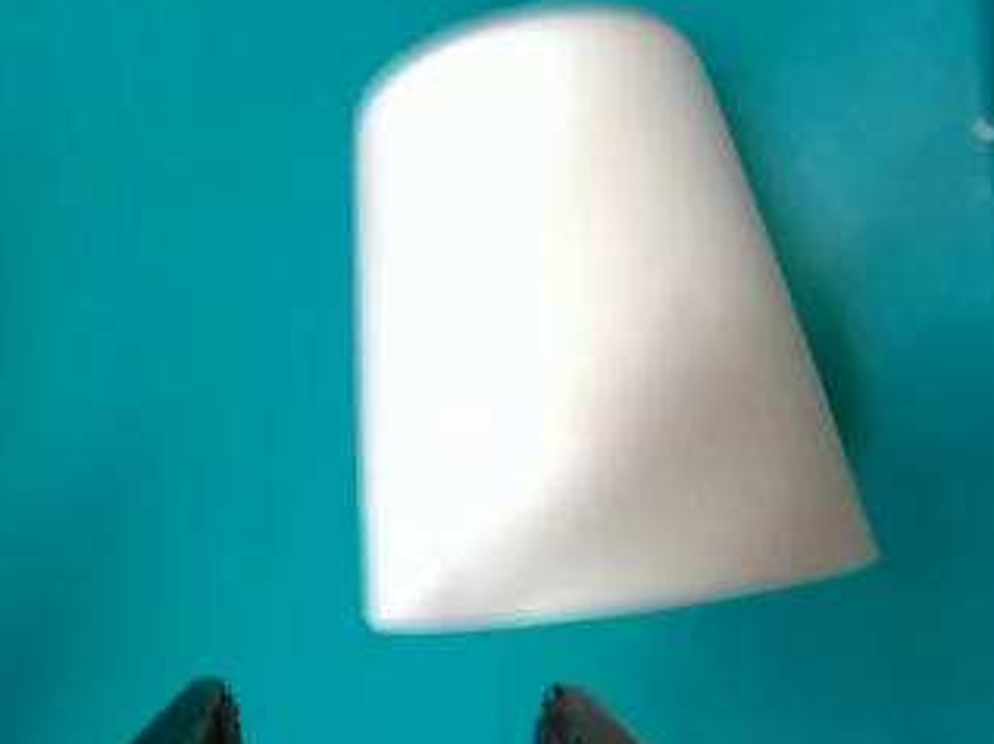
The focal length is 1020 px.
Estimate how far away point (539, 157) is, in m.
0.152
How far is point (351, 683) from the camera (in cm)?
22.8
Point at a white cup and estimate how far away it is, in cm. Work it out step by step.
Position in the image: (611, 473)
Endpoints: (544, 11), (624, 612)
Size in the image = sqrt((624 - 544)^2 + (612 - 11)^2) = 606 px
Physical size: about 9.2 cm
Distance = focal length * physical size / size in the image = 1020 * 9.2 / 606 = 15.5 cm
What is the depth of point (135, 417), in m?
0.254
